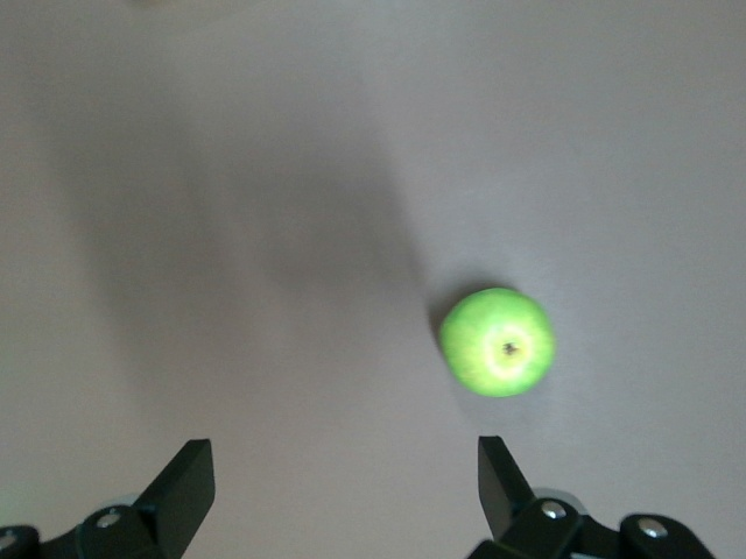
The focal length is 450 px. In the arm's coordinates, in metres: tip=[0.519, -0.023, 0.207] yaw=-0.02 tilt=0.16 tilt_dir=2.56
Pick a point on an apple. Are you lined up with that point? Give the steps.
Apple: at (495, 334)
Where the gripper would land: (394, 345)
Error right in the image ~ 0.072 m
Error up in the image ~ 0.018 m
Image right, in the arm's axes = (cos(yaw), sin(yaw)) = (cos(-0.02), sin(-0.02)) = (1.000, -0.020)
Image up, in the arm's axes = (-sin(yaw), cos(yaw)) = (0.020, 1.000)
Move = error right * image right + error up * image up = 0.072 * (1.000, -0.020) + 0.018 * (0.020, 1.000) = (0.072, 0.017) m
Target = tip + move = (0.519, -0.023) + (0.072, 0.017) = (0.591, -0.006) m
Length of the move = sqrt(0.072**2 + 0.017**2) = 0.074 m
Lined up (within 0.02 m)? 0.074 >= 0.02, so no
